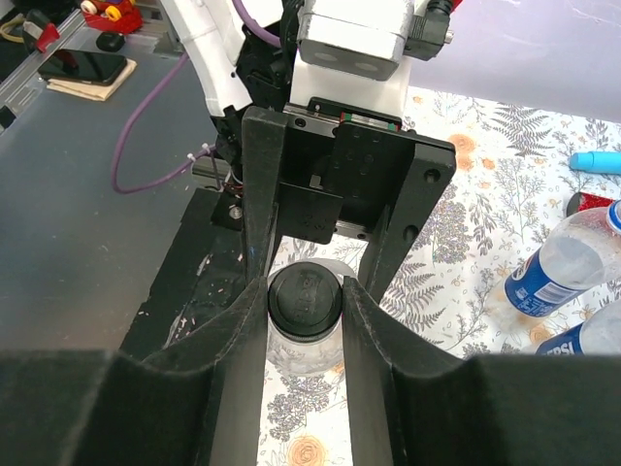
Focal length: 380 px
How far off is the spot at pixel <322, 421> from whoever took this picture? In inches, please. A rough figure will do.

16 inches

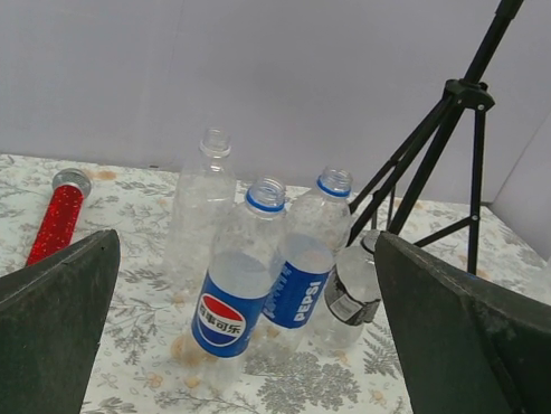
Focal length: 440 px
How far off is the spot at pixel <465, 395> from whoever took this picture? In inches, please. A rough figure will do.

4 inches

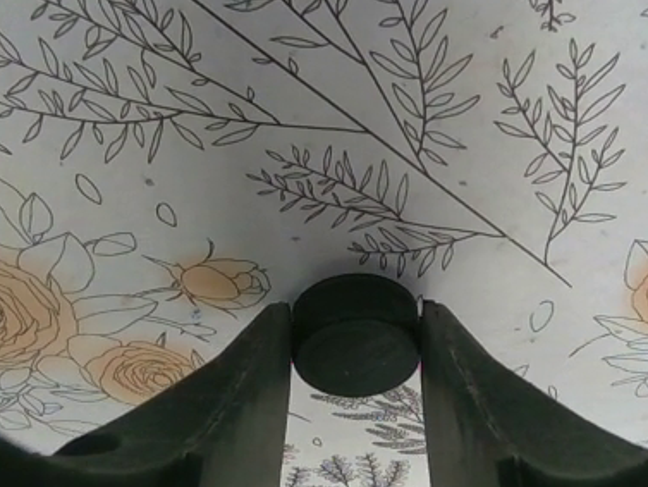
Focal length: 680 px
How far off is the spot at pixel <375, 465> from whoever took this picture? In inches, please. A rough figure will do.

8 inches

